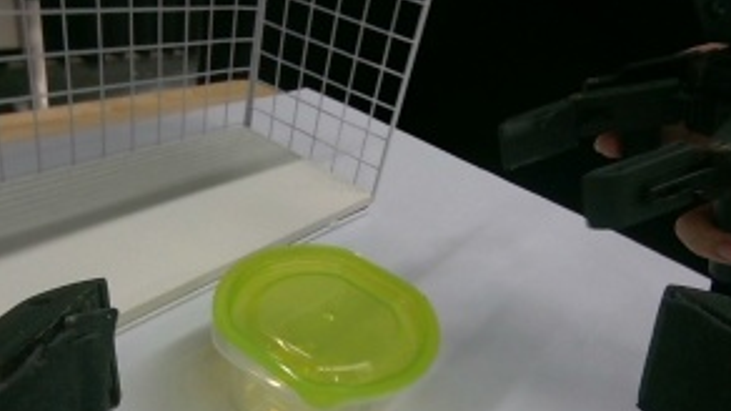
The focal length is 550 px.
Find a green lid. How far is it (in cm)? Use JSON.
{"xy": [321, 317], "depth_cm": 25.9}
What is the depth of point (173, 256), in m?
0.340
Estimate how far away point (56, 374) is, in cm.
7.2
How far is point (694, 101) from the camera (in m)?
0.249
